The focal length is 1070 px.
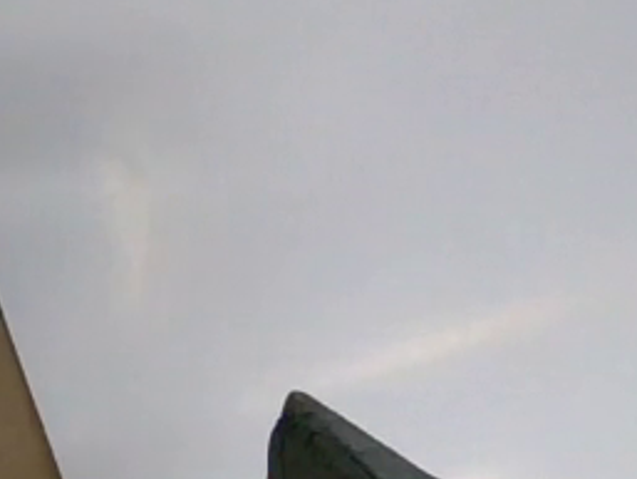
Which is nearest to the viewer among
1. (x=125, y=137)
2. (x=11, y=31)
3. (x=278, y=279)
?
(x=11, y=31)

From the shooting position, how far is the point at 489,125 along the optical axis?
378mm

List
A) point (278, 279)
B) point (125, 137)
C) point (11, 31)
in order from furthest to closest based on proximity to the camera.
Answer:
point (278, 279), point (125, 137), point (11, 31)

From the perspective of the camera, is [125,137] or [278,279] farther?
[278,279]

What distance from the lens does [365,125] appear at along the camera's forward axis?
0.37 m

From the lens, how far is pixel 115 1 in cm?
32.8

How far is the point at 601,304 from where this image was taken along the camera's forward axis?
0.38 meters

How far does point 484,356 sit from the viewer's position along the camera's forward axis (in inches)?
14.85

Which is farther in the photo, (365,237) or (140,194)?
(365,237)

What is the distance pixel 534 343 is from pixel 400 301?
0.05 m

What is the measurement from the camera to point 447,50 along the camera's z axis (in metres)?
0.37

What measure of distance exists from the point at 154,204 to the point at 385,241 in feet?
0.26

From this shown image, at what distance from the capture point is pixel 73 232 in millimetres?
323

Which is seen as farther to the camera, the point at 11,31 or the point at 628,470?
the point at 628,470

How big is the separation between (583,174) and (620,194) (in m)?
0.01

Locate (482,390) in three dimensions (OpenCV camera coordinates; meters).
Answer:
(0.052, 0.050, 0.376)

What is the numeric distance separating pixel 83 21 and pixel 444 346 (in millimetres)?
160

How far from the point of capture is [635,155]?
1.253ft

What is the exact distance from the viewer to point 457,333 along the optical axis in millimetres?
376

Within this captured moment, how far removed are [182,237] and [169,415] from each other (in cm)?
5.9

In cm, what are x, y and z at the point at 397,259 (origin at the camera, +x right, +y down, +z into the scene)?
(2.4, 0.7, 37.2)

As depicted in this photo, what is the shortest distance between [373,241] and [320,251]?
1.8cm

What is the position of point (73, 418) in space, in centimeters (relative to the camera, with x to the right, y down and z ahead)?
(-7.5, 5.6, 32.6)
